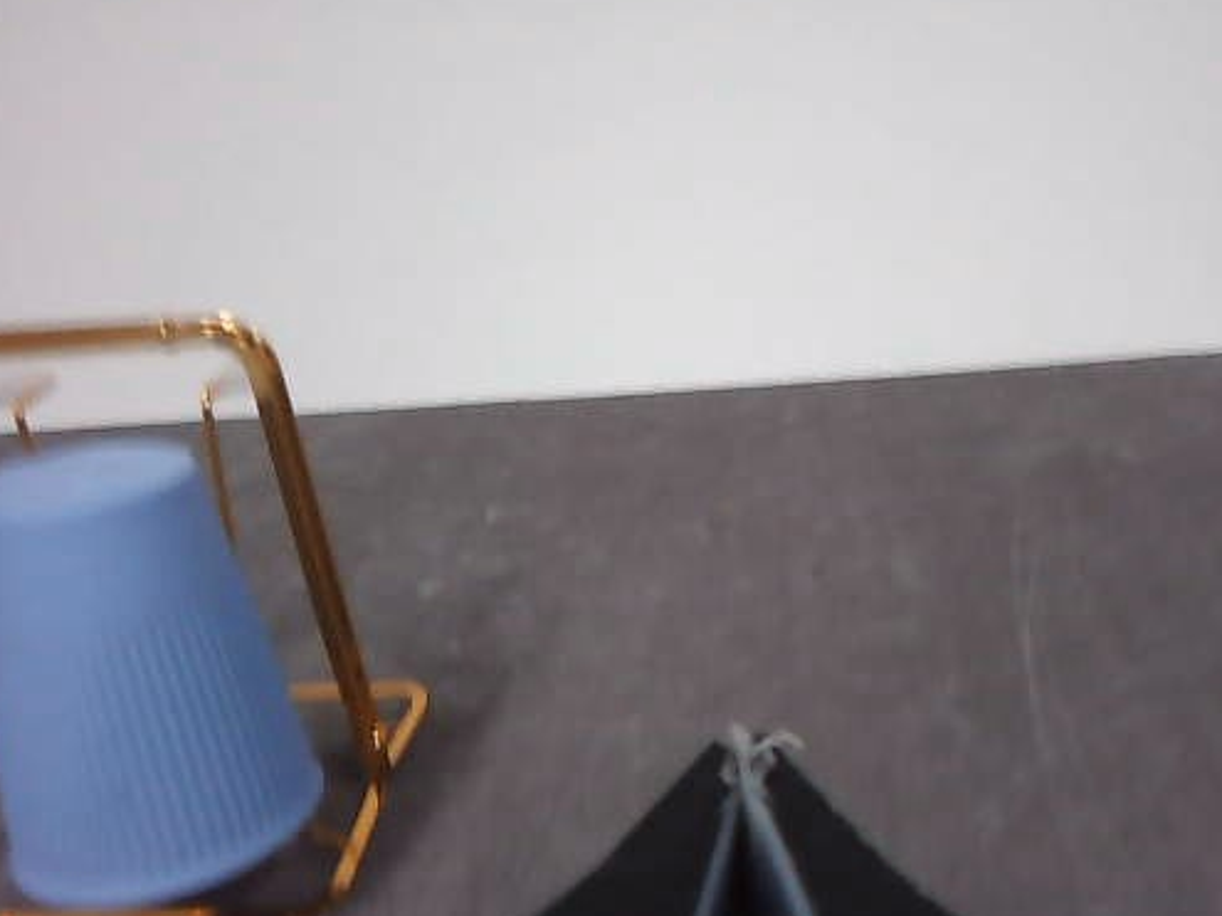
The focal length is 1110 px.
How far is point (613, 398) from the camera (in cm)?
76.3
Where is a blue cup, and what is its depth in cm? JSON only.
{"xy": [154, 766], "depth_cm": 28.7}
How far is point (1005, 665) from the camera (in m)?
0.448
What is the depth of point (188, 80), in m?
0.673
